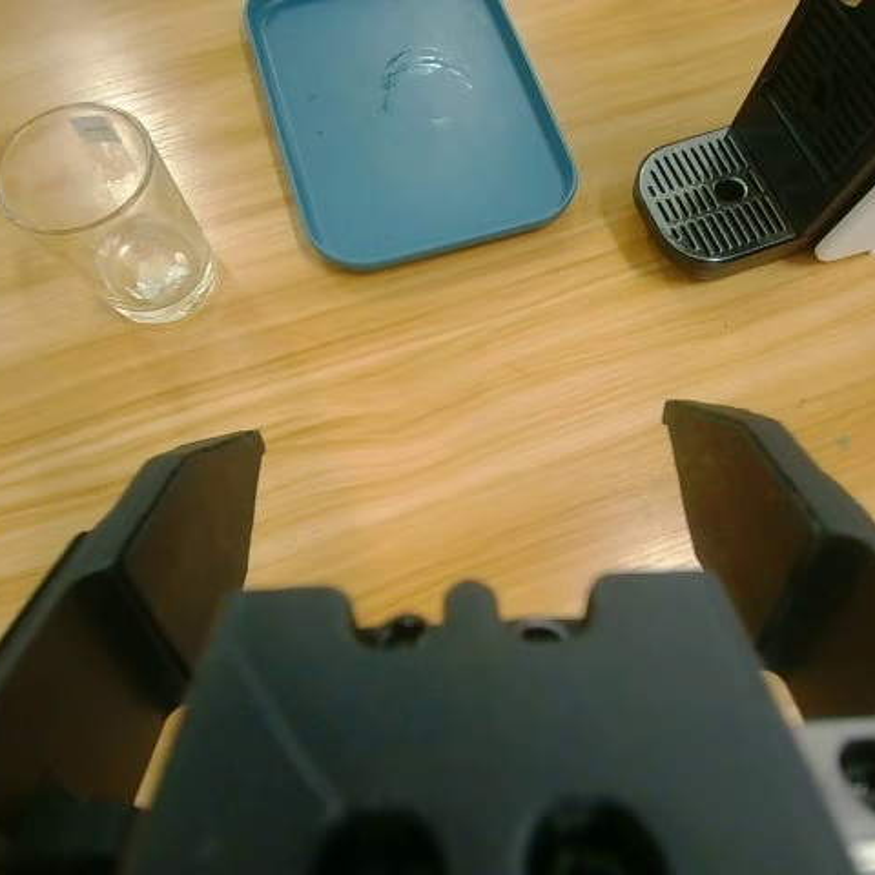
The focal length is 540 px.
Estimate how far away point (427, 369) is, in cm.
30.9
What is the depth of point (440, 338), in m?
0.314
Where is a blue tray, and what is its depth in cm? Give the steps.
Location: (407, 119)
Opposite edges: (276, 144), (536, 79)
Size in pixels = √((536 − 276)² + (144 − 79)²) = 268 px
Real size ≈ 17.3 cm
Distance = focal length × real size / size in pixels = 540 × 17.3 / 268 = 34.9 cm
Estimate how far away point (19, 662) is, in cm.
6.1
